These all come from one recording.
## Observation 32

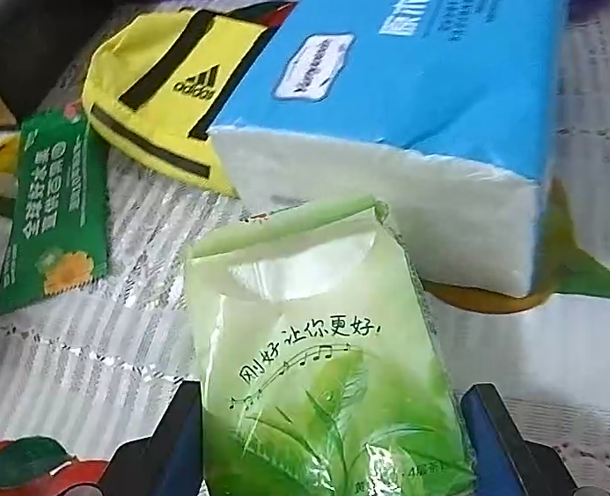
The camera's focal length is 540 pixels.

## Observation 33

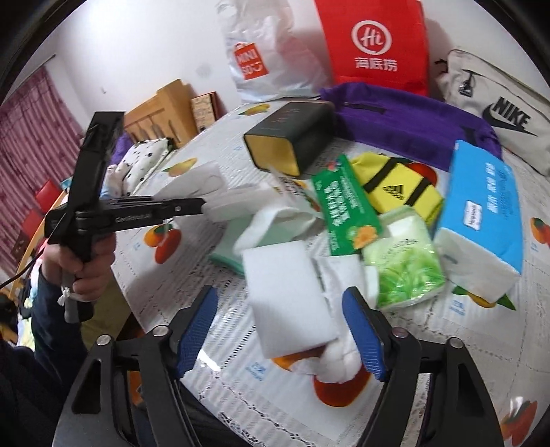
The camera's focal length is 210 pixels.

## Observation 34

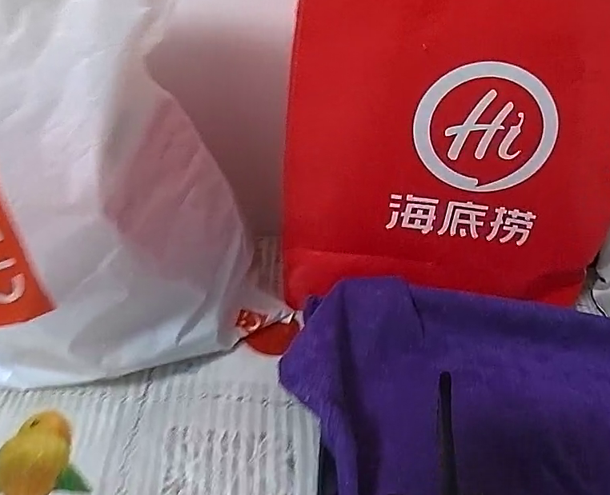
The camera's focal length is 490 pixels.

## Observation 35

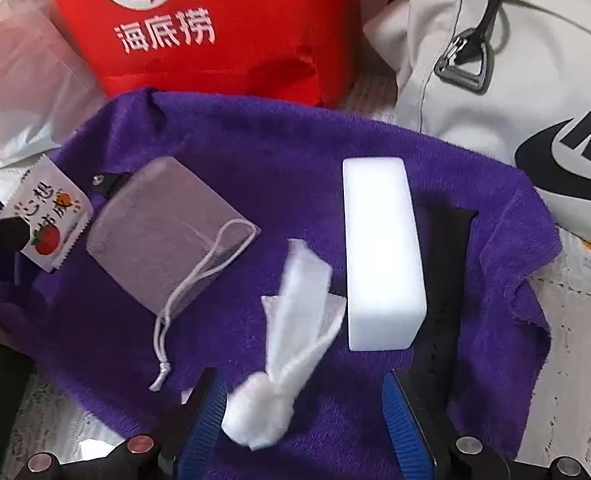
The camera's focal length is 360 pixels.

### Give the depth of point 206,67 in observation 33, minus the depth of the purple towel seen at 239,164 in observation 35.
15.6 inches

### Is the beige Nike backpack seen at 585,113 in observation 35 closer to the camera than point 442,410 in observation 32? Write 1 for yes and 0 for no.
0

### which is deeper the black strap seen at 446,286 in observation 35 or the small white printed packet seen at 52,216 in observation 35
The small white printed packet

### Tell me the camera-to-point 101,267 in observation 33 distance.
6.2 inches

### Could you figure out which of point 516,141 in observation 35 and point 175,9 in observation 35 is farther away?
Point 175,9 in observation 35

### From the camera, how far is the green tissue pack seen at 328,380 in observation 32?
4.2 inches

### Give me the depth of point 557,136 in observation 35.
5.8 inches

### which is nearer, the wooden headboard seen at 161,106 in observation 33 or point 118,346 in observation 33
Point 118,346 in observation 33

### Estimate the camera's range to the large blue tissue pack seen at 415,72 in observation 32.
5.2 inches

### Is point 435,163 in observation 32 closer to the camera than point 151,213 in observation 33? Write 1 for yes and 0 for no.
1

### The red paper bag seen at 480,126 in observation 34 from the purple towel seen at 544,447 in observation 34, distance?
8.0 inches

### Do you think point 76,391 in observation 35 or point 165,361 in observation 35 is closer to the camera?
Point 76,391 in observation 35

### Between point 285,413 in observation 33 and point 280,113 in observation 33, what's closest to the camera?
Point 285,413 in observation 33

